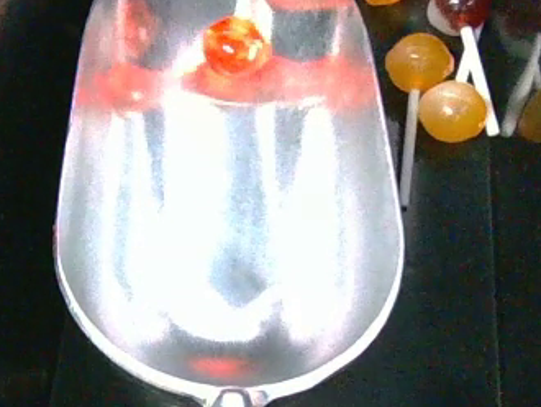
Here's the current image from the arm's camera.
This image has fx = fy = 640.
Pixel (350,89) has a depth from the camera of 5 inches.
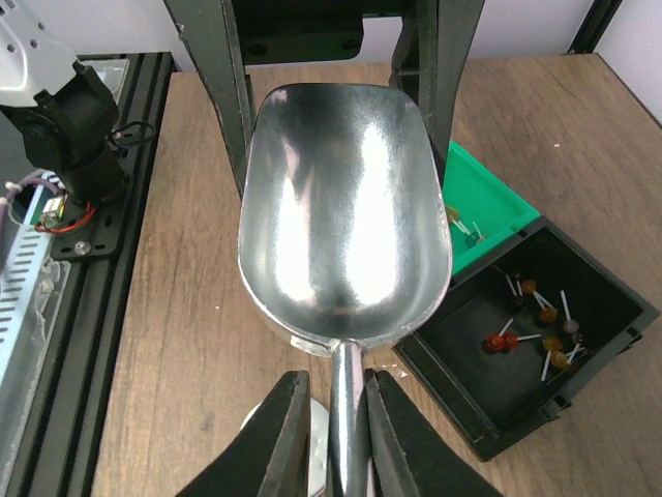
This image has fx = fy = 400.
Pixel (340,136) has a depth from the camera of 5 inches.
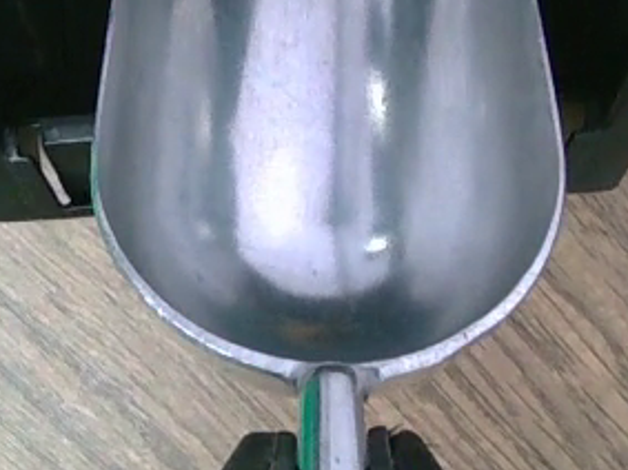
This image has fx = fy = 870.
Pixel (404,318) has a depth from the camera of 4 inches.
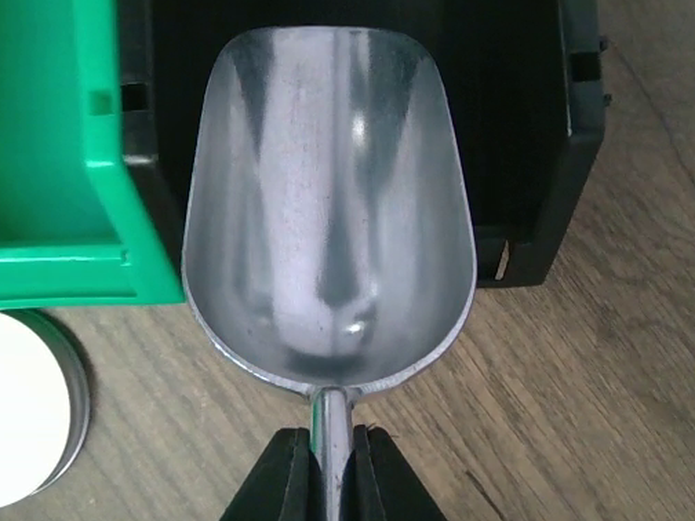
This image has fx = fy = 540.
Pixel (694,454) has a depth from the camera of 8 inches.
